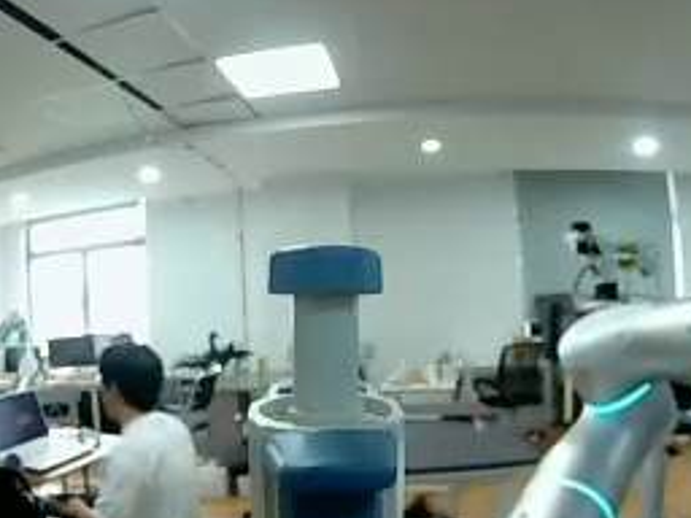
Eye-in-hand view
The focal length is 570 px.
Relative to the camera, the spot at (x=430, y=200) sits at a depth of 5.34 meters.
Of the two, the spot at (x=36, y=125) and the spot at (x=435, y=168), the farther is the spot at (x=435, y=168).
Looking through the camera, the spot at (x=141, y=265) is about 5.48 meters away.
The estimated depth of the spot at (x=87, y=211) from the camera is 5.60 meters.
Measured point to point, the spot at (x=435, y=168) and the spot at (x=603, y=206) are 1.71 meters apart.
